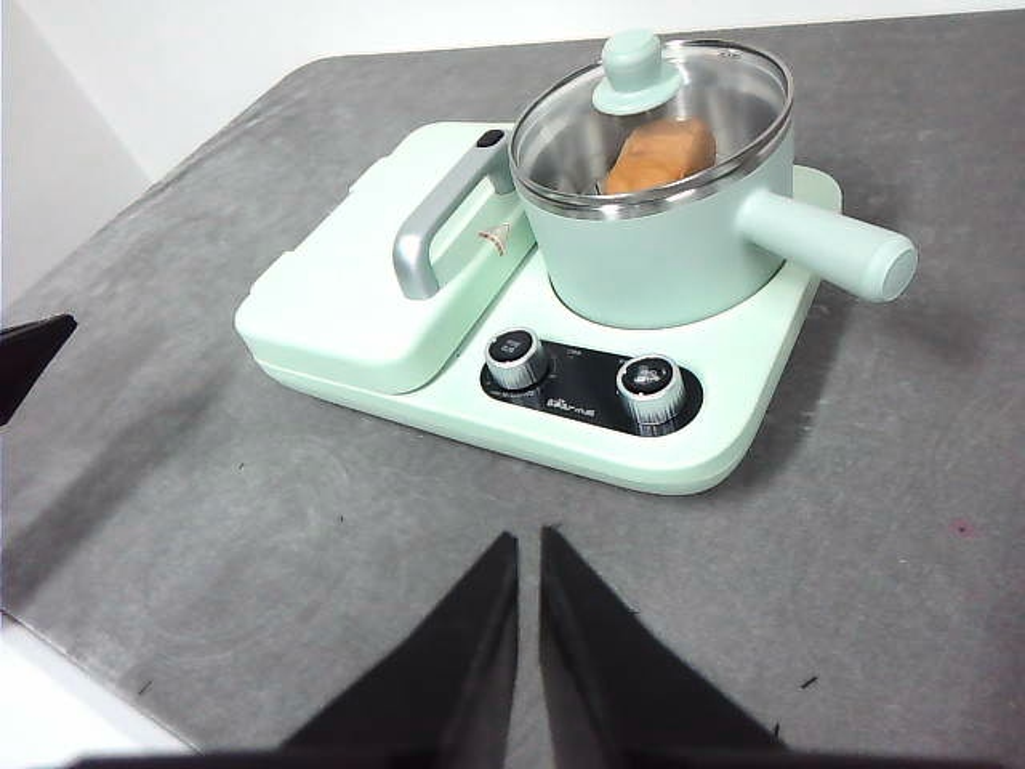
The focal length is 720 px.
Does the right half of the photo contain less or more of the lid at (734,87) than the left half?
=> more
In the picture, is moving to the lid from the centre a move away from or towards the right edge?
=> towards
